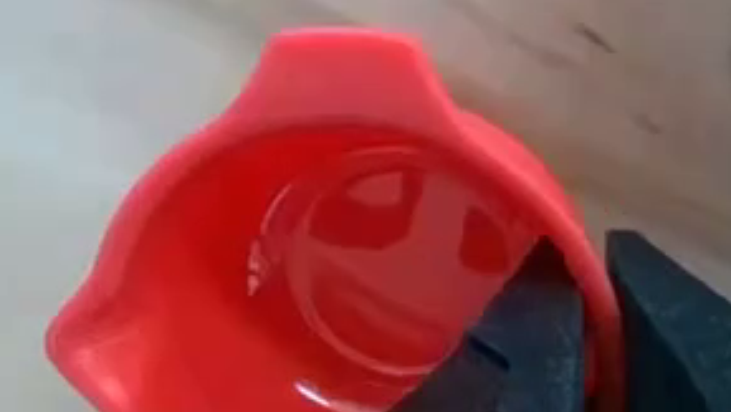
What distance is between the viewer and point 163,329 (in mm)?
111

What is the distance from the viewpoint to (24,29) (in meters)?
0.139

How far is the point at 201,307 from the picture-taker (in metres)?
0.116

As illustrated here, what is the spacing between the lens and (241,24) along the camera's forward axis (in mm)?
131

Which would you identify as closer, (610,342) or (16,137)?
(610,342)

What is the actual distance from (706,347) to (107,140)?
0.103 meters

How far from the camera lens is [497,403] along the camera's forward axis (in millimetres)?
63

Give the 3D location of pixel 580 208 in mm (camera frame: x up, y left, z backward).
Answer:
(0, -34, -127)

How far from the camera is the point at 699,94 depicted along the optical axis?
0.118m

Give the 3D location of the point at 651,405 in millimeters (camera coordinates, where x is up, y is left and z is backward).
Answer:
(-19, -27, -76)

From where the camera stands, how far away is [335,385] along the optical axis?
0.125m

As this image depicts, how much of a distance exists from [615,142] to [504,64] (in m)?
0.021

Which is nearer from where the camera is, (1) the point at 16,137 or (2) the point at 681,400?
(2) the point at 681,400

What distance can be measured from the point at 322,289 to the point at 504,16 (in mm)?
49

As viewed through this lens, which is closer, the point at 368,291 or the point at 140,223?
the point at 140,223

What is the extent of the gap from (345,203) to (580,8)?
0.150ft

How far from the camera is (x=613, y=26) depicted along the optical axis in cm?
11.9

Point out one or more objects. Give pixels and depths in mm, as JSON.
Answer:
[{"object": "red-pink measuring cup", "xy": [289, 289], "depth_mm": 124}]
